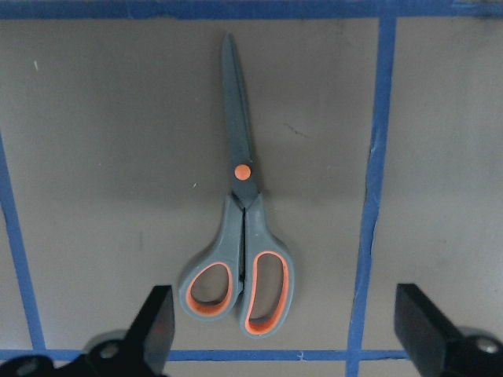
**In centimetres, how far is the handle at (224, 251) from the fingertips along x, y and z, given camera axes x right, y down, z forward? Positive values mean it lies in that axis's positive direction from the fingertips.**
(-3.2, -1.7, 7.6)

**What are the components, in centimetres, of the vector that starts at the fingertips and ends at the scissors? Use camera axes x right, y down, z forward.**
(-1.8, -2.7, 7.5)

